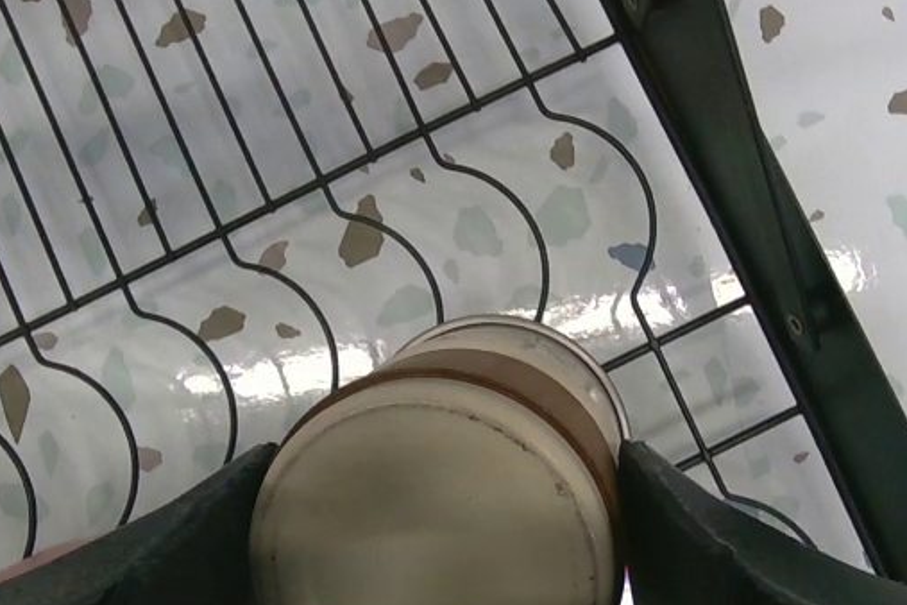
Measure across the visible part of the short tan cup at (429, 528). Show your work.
Real size ≈ 6.3 cm
Edge pixels: (251, 524), (620, 534)
Apparent size = √((620 − 251)² + (534 − 524)²) = 369 px
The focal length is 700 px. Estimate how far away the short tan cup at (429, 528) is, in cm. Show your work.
Depth = focal length × real size ÷ apparent size = 700 × 6.3 ÷ 369 = 12.0 cm
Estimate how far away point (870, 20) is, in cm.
23.2
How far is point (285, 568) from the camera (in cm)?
11.9
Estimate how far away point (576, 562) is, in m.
0.12
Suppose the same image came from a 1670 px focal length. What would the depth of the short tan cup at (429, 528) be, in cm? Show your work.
Depth = focal length × real size ÷ apparent size = 1670 × 6.3 ÷ 369 = 28.5 cm
